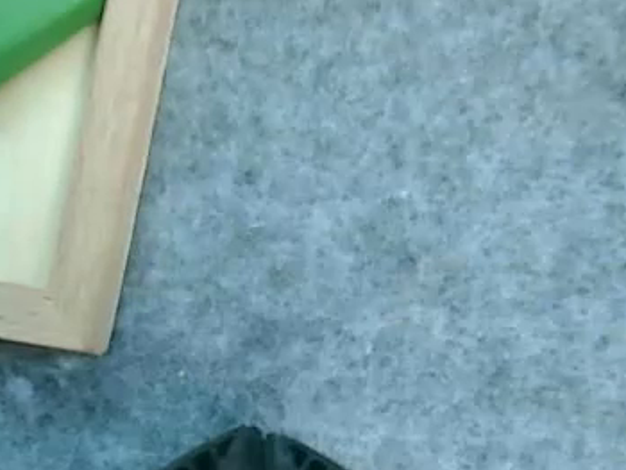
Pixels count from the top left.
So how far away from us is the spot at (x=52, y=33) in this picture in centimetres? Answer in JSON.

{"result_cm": 14.0}

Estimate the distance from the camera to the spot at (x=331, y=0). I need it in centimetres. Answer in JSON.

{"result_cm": 15.0}

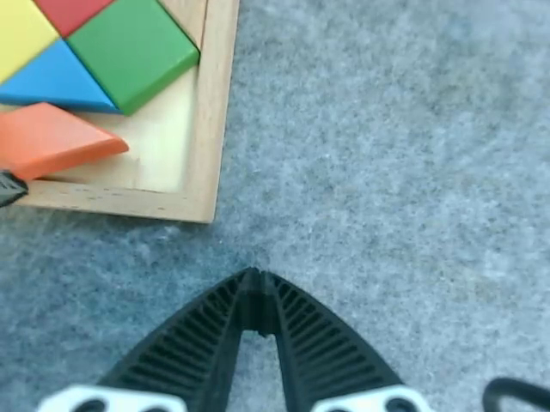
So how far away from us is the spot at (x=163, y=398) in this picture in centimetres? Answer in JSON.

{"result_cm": 7.4}

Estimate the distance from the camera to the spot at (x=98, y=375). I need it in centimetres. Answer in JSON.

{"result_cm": 13.3}

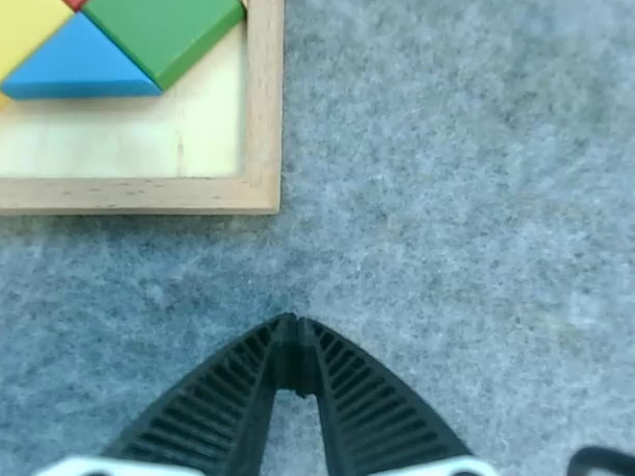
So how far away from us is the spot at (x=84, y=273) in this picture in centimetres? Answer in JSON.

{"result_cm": 14.1}

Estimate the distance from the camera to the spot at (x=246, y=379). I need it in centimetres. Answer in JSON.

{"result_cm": 9.8}

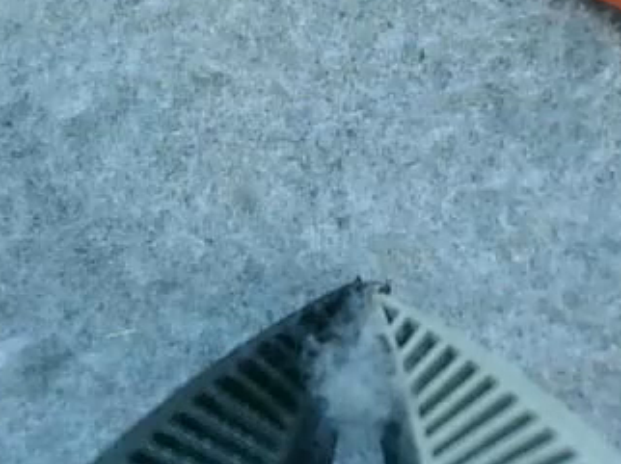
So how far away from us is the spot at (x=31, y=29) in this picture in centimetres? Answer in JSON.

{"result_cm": 16.8}

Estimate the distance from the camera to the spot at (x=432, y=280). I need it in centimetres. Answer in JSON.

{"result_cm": 13.8}

